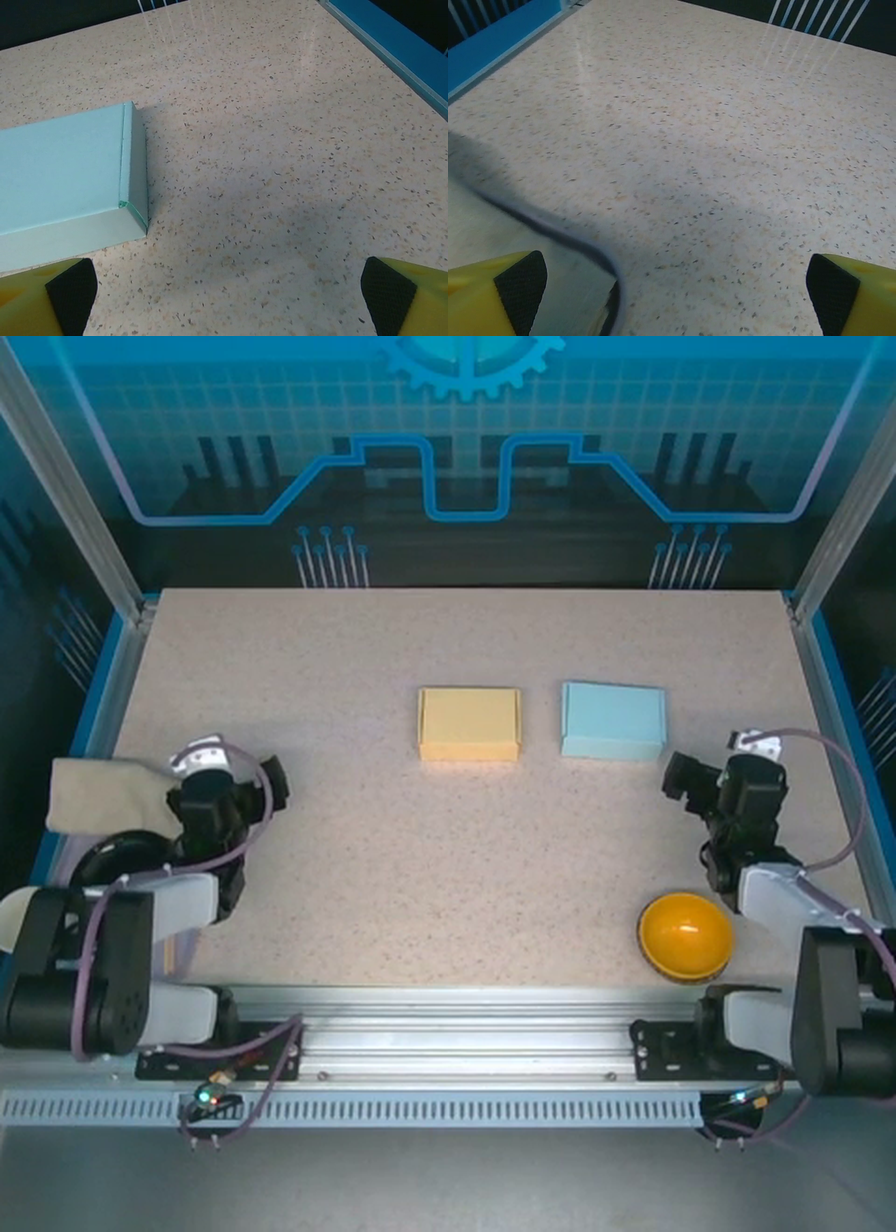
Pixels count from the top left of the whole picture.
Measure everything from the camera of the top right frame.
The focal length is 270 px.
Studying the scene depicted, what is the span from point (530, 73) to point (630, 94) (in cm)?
10.5

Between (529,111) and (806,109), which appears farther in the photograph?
(806,109)

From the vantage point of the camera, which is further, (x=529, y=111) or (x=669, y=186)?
(x=529, y=111)

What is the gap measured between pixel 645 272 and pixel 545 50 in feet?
0.876

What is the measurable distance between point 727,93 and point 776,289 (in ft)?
0.646

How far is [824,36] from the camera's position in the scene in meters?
0.408

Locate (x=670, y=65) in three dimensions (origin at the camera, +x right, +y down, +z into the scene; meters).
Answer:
(-0.001, -0.117, 0.312)

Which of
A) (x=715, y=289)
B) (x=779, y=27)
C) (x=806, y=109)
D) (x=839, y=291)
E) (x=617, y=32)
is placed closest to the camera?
(x=839, y=291)

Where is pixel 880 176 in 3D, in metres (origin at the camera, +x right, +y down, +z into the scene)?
(0.188, 0.008, 0.243)

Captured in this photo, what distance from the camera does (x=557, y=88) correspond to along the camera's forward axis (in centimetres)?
26.4

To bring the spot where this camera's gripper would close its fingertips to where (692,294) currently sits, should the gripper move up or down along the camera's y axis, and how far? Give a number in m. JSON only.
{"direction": "down", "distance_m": 0.042}

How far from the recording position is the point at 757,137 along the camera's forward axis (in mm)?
254

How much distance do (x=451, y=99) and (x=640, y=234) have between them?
0.221 m

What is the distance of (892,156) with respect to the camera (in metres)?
0.260

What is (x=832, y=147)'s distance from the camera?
258mm

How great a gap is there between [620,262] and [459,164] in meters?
0.142

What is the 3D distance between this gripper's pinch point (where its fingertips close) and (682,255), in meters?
0.087

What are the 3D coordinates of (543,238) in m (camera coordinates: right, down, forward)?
(-0.071, 0.039, 0.150)

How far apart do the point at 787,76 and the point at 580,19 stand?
10.83 inches

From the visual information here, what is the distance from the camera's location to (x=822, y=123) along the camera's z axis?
279 mm

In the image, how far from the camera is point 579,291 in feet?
0.426

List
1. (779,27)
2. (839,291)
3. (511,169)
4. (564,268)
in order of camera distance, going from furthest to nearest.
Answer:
1. (779,27)
2. (511,169)
3. (564,268)
4. (839,291)

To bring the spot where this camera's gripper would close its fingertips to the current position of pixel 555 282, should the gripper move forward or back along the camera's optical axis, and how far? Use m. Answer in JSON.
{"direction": "forward", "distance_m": 0.037}

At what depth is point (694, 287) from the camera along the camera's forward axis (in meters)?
0.165

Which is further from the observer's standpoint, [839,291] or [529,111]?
[529,111]

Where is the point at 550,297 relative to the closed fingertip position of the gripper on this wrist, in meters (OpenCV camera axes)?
(-0.058, 0.026, 0.032)

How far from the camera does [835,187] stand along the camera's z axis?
0.748ft
